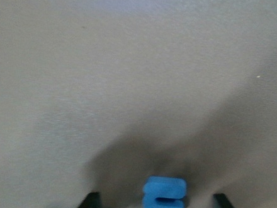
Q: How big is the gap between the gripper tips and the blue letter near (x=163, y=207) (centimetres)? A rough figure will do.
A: 3
